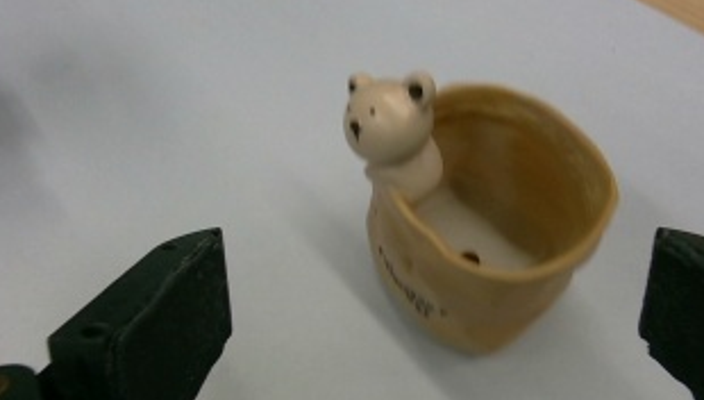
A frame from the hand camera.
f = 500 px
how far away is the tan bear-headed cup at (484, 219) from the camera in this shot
about 0.22 m

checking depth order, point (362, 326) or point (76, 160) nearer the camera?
point (362, 326)

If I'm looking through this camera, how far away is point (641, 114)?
about 0.25 m

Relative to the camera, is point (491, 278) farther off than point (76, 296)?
no

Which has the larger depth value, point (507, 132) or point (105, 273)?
point (105, 273)

